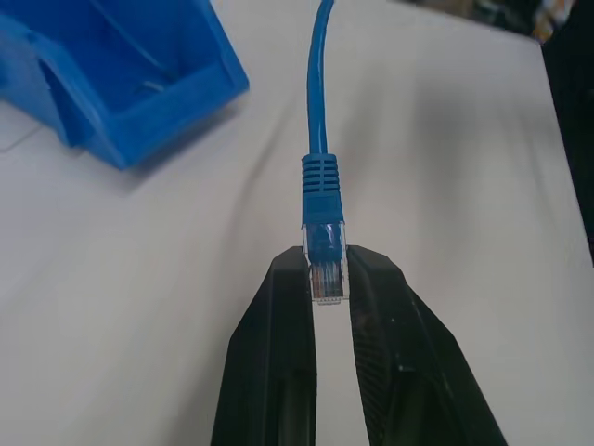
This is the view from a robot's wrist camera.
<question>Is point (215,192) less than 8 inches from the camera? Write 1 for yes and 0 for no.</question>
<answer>0</answer>
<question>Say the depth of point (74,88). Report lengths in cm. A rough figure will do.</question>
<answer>18 centimeters</answer>
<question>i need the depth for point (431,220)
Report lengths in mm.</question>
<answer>259 millimeters</answer>
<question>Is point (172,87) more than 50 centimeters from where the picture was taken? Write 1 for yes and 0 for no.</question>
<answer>0</answer>
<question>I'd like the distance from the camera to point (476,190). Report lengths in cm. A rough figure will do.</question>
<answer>29 centimeters</answer>
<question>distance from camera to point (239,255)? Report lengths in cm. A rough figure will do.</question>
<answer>22 centimeters</answer>
